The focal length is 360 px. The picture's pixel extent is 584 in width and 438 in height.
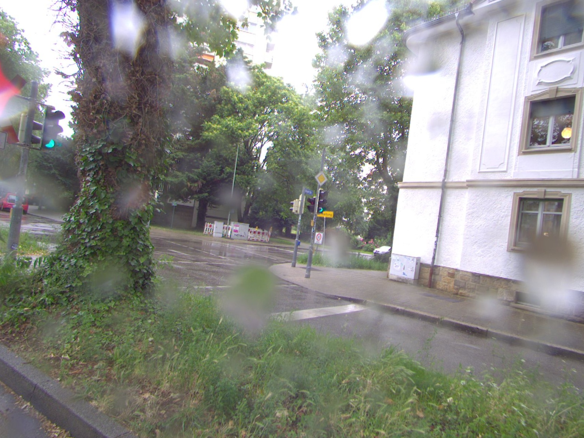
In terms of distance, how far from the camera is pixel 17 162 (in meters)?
7.02

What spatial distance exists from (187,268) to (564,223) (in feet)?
36.8

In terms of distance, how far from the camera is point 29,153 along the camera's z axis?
281 inches

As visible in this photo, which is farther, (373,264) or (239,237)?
(239,237)

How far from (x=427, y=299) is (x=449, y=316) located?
215 centimetres

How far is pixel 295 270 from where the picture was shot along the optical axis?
15.1 meters

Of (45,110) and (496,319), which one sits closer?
(45,110)

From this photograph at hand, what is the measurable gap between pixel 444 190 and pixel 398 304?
226 inches

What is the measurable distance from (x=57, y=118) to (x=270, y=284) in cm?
629

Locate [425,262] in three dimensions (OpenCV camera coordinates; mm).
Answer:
(5125, 1607, 13536)

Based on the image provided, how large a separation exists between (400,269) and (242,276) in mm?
6322

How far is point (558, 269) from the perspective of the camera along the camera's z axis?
9965 millimetres

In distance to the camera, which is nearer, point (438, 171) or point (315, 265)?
point (438, 171)

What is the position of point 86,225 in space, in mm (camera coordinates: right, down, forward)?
(-15171, 484, 27640)

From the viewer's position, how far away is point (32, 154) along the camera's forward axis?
716 cm

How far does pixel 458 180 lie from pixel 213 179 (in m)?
24.6

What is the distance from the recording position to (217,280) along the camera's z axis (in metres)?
9.77

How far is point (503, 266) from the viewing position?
11.1 m

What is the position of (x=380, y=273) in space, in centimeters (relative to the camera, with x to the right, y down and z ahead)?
(428, 253, 1714)

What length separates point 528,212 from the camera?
1092cm

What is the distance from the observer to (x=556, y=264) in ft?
32.9

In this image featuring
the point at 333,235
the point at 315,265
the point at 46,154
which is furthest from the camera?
the point at 333,235

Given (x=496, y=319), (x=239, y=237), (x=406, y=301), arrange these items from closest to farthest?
(x=496, y=319) → (x=406, y=301) → (x=239, y=237)
